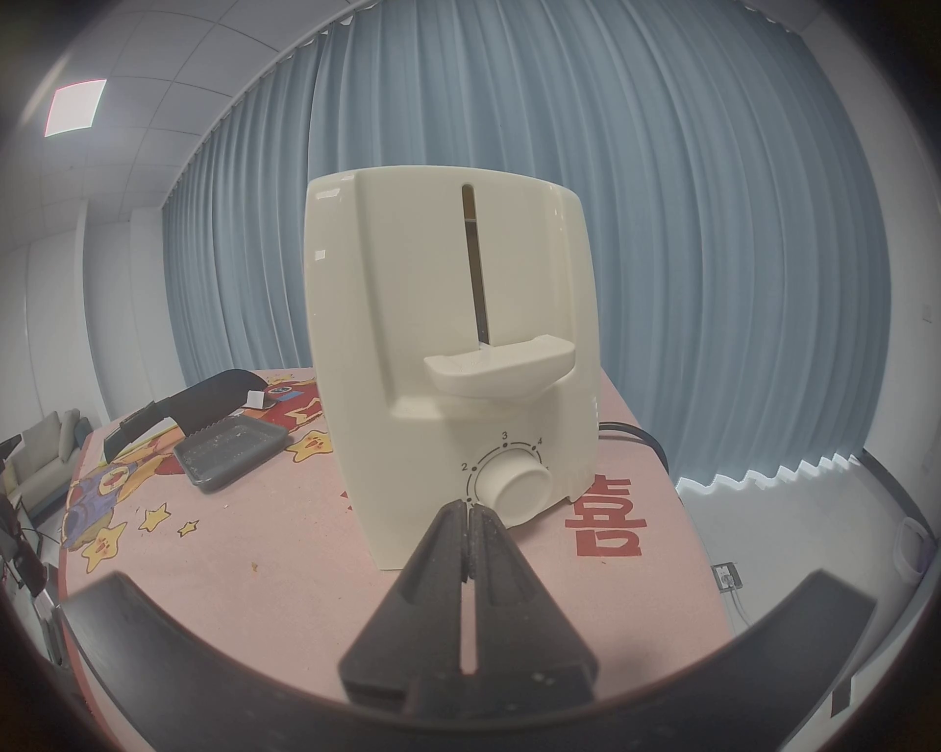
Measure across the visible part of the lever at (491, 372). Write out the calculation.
Physical span ≈ 4.6 cm
Edge pixels: (432, 382), (574, 360)
Span in the image = √((574 − 432)² + (382 − 360)²) = 144 px
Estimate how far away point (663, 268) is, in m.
0.70
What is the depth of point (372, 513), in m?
0.09
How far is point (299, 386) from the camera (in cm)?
43.2
